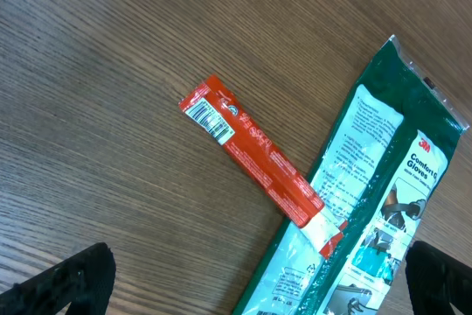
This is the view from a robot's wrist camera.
Left or right: where is the red stick packet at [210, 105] relative to the jaws?
Left
Do the fingers need to come up or go down in the wrist cam's view to aim at the red stick packet?
Up
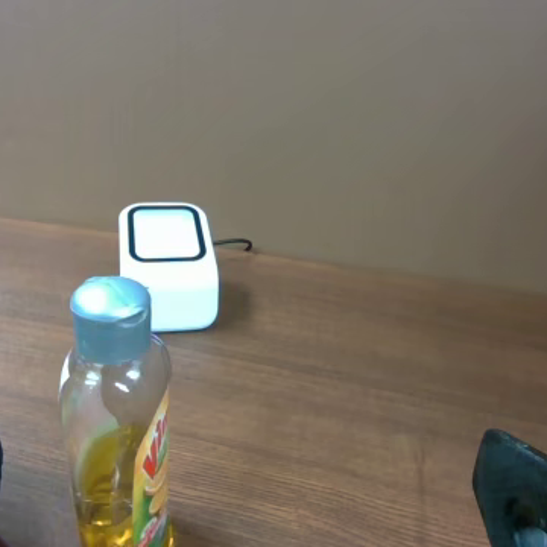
Left or right: where is the bottle relative to the jaws?
Left
